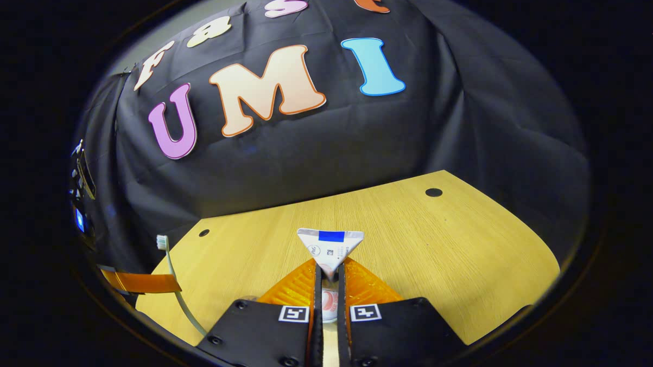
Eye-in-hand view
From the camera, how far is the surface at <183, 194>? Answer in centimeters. ~54.8 centimeters
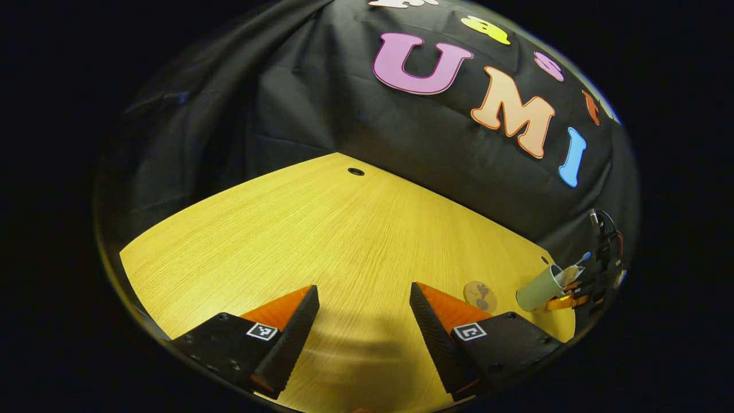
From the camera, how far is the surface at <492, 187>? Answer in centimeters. ~56.2 centimeters
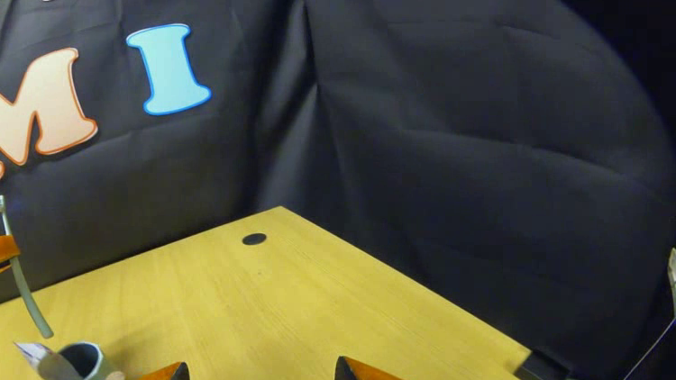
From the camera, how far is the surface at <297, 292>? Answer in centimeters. ~38.6 centimeters
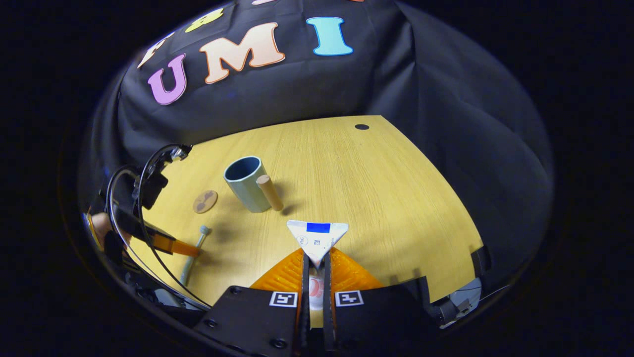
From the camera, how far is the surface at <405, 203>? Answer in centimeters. ~27.0 centimeters
